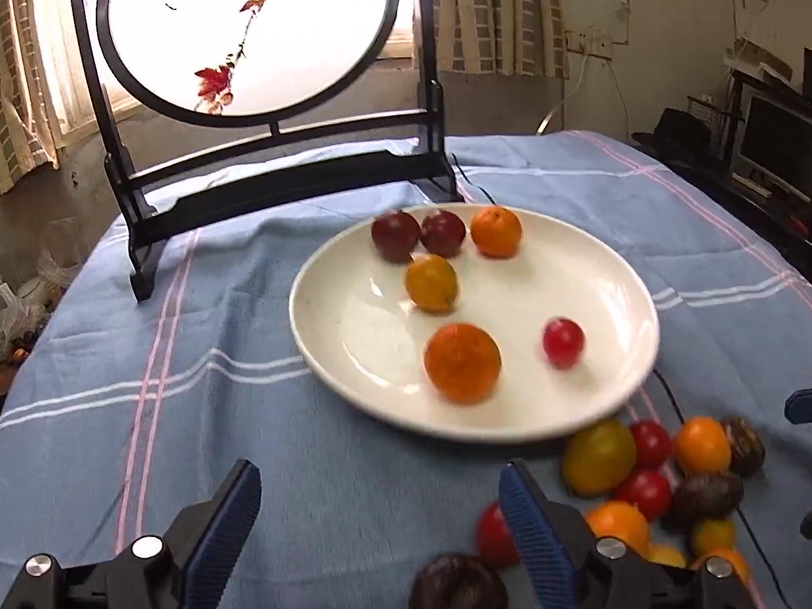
What's the actual width across the orange near [463, 360] in cm? Answer in a sentence.
From the image, the width of the orange near [463, 360] is estimated at 4.3 cm.
quick check: the cherry tomato near [496, 547] or the white plate closer to cam? Answer in a sentence.
Comparing the cherry tomato near [496, 547] with the white plate, the nearer to the camera is the cherry tomato.
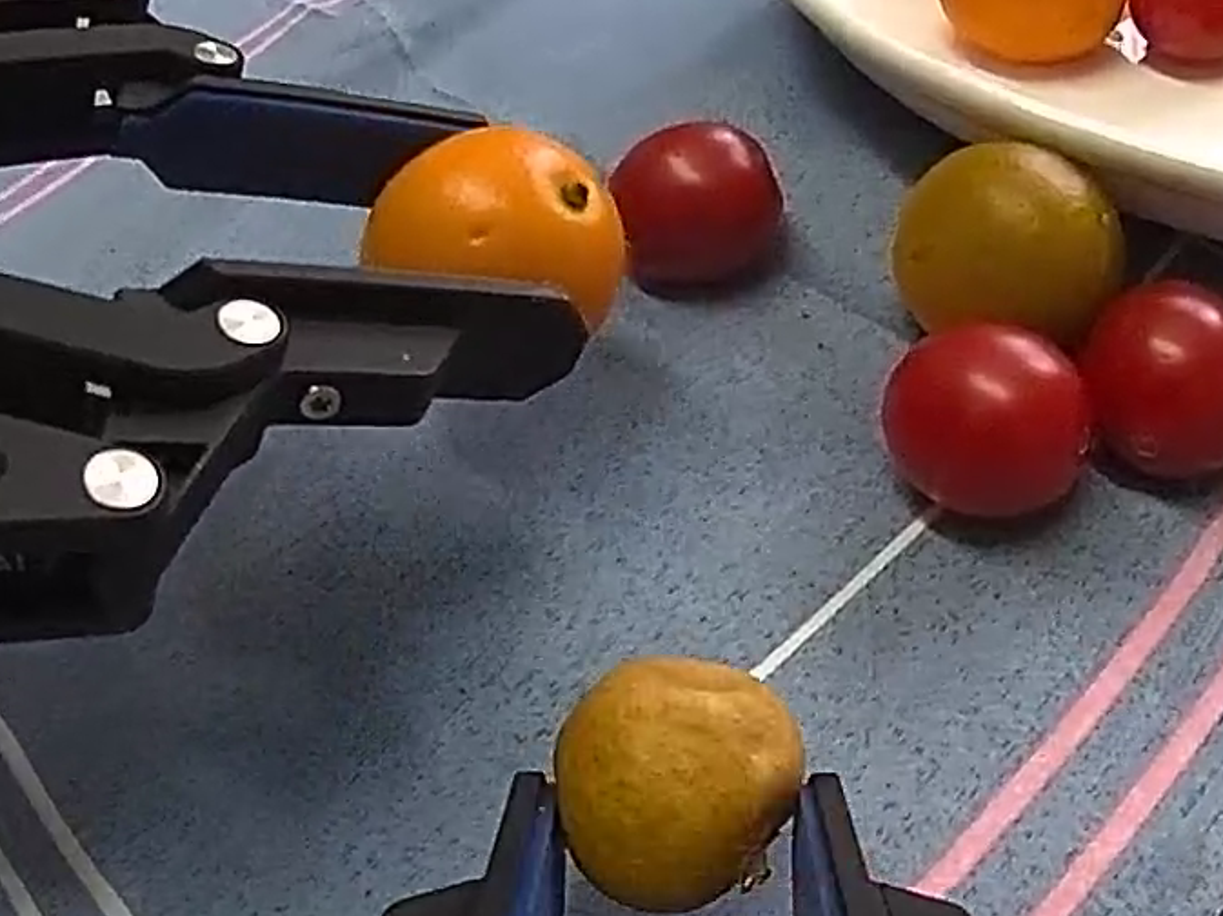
What's the actual width across the small red tomato near [991, 431] in cm? Answer in a sentence.
From the image, the width of the small red tomato near [991, 431] is estimated at 3.1 cm.
quick check: the small red tomato near [991, 431] or the yellow-green fruit near [676, 767] closer to cam? Answer in a sentence.
Comparing the small red tomato near [991, 431] with the yellow-green fruit near [676, 767], the nearer to the camera is the yellow-green fruit.
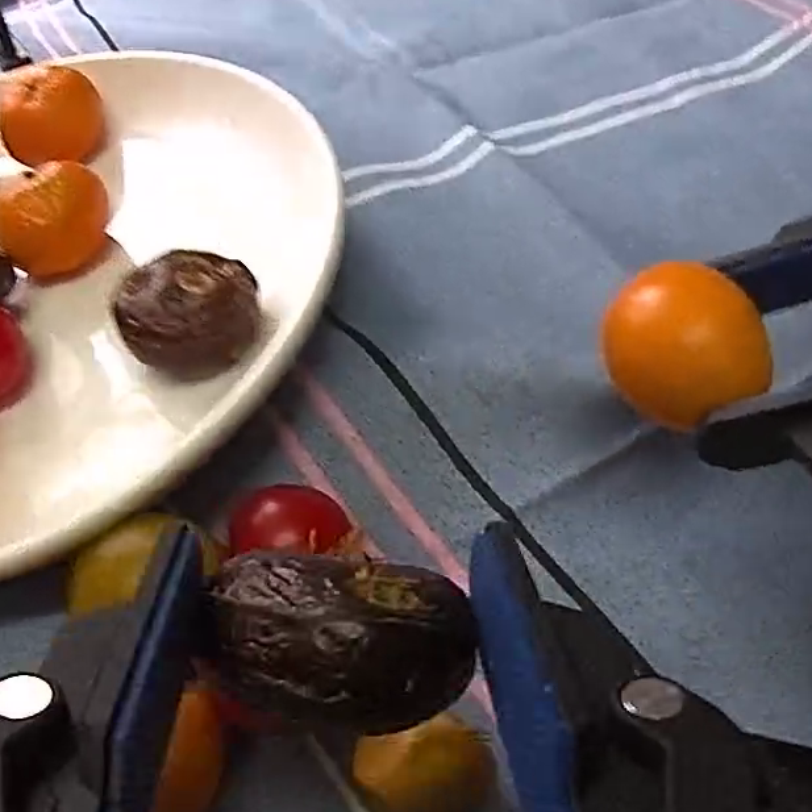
What's the actual width across the dark brown fruit near [187, 315] in cm? Answer in a sentence.
From the image, the width of the dark brown fruit near [187, 315] is estimated at 4.1 cm.
quick check: the white plate or the orange near [685, 344] closer to cam? Answer in a sentence.
Comparing the white plate with the orange near [685, 344], the nearer to the camera is the orange.
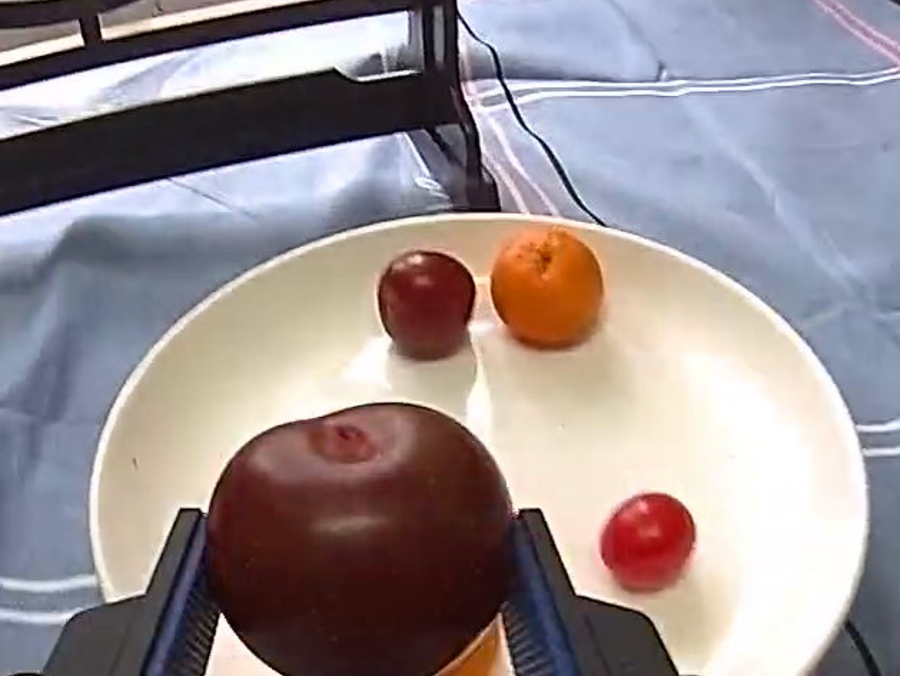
quick check: the cherry tomato near [651, 536] or the orange near [548, 290] closer to cam? Answer in a sentence.
Comparing the cherry tomato near [651, 536] with the orange near [548, 290], the nearer to the camera is the cherry tomato.
